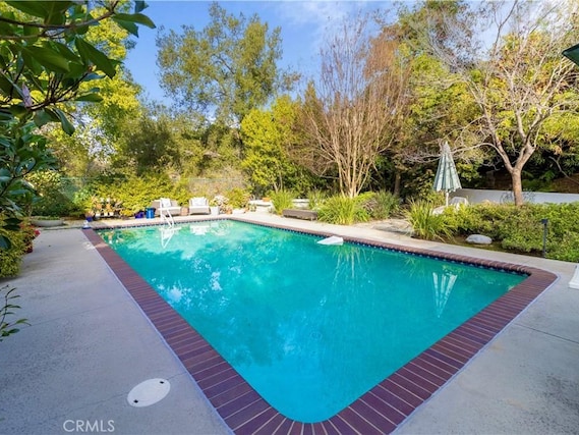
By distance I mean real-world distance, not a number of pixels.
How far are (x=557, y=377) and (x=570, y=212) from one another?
18.9ft

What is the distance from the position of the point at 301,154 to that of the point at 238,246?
22.4 ft

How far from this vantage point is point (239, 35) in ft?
61.2

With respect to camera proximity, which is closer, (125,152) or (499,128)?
(499,128)

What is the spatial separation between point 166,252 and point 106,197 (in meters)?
6.91

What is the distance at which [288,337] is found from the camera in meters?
4.07

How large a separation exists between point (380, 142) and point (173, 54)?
42.9 ft

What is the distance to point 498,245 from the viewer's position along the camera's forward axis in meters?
7.53

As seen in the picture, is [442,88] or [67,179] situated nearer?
[442,88]

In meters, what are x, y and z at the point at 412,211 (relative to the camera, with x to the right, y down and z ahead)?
(3.40, -0.17, 8.91)

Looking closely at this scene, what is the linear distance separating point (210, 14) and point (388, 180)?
13724 millimetres

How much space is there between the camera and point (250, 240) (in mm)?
9670

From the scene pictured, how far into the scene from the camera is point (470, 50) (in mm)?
8559

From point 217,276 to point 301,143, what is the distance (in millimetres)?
9769

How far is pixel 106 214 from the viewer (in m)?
13.0

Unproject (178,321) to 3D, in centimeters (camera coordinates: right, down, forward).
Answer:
(-131, 122, 373)

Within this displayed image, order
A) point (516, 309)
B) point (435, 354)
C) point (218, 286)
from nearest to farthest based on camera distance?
point (435, 354), point (516, 309), point (218, 286)

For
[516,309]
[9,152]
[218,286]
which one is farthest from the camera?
[218,286]

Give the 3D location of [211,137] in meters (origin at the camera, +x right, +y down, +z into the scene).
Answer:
(-4.73, -4.83, 19.13)

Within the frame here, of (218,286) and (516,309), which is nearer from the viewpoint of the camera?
(516,309)

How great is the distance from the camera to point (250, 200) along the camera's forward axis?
17.1m

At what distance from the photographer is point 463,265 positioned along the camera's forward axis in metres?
6.36

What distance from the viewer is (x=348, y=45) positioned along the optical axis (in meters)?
11.3
